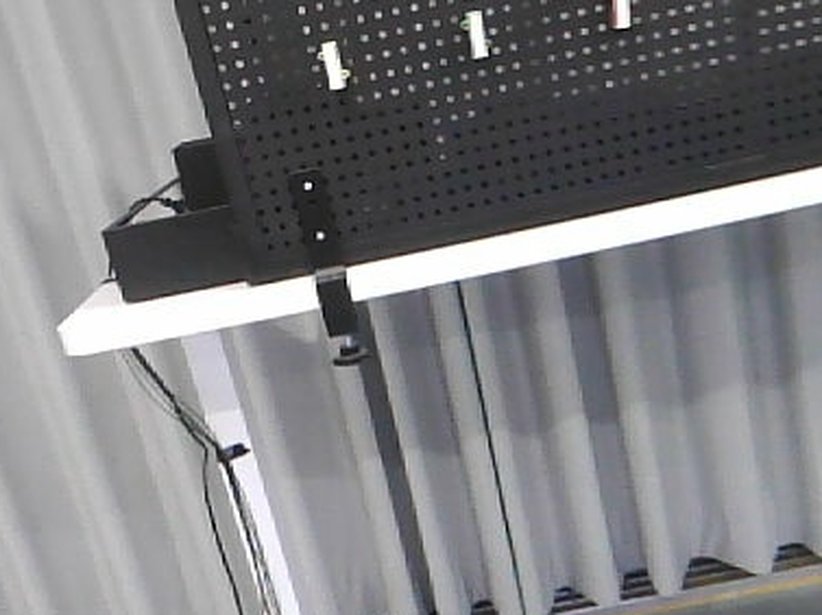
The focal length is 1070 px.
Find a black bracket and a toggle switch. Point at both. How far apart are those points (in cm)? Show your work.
Black bracket: at (308, 184), depth ≈ 97.7 cm
Toggle switch: at (336, 75), depth ≈ 93.9 cm
Offset across the image ≈ 9.1 cm
Depth offset = 97.7 - 93.9 = 3.8 cm
Straight-line distance = √(offset across the image² + depth offset²) = √(9.1² + 3.8²) = 9.9 cm
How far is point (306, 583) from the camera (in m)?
1.879
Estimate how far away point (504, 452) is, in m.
1.781
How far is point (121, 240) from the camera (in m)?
1.013
